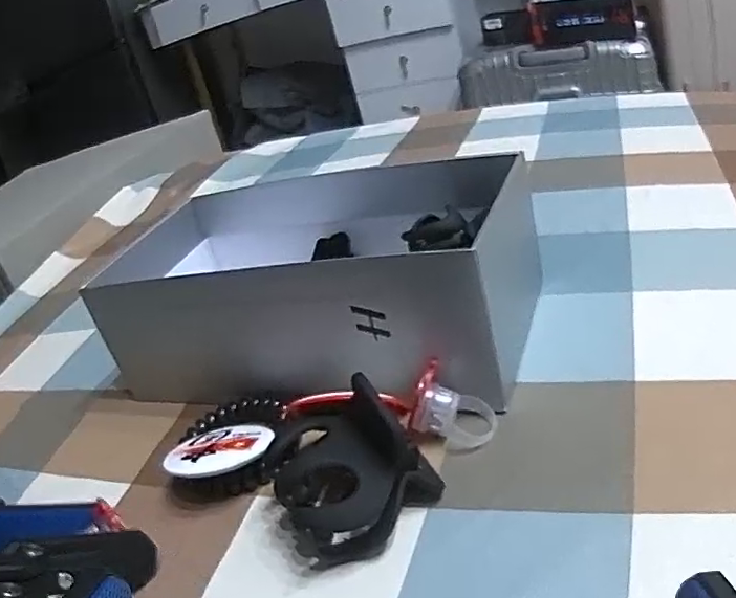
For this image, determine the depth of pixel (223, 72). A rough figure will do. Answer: 220 cm
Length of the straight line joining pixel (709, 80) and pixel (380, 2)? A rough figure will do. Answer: 90 cm
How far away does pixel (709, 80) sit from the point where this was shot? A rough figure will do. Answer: 143 cm
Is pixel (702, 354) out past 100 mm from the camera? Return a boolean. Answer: true
